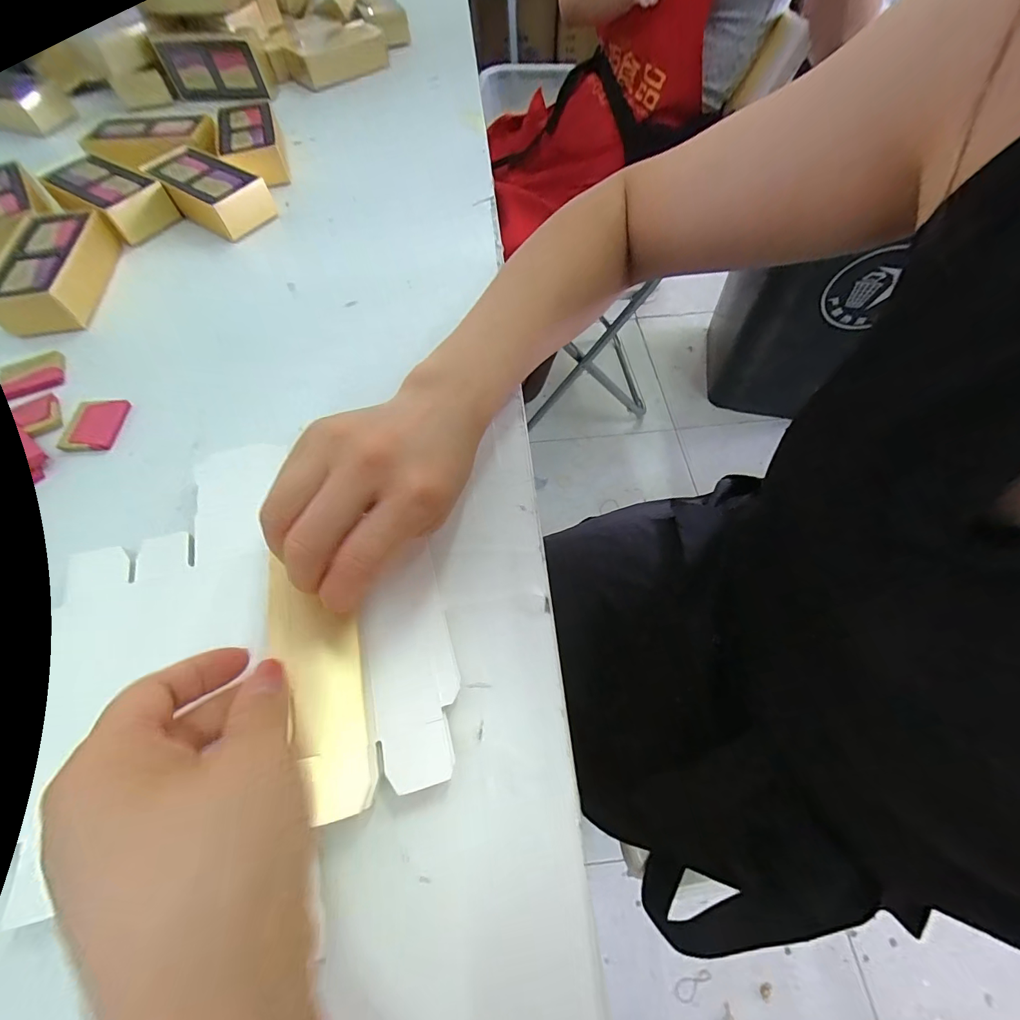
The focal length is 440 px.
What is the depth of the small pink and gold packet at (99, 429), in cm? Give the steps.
Edges: (58, 448), (131, 404)
Real size ≈ 5.8 cm
Size in the image = √((131 - 58)² + (448 - 404)²) = 85 px
Depth = focal length × real size / size in the image = 440 × 5.8 / 85 = 30.0 cm
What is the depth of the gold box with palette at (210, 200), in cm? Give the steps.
Edges: (150, 163), (269, 222)
Real size ≈ 12.5 cm
Size in the image = √((269 - 150)² + (222 - 163)²) = 133 px
Depth = focal length × real size / size in the image = 440 × 12.5 / 133 = 41.4 cm
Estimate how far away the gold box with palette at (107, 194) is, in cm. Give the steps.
Edges: (62, 165), (168, 229)
Real size ≈ 11.4 cm
Size in the image = √((168 - 62)² + (229 - 165)²) = 124 px
Depth = focal length × real size / size in the image = 440 × 11.4 / 124 = 40.5 cm
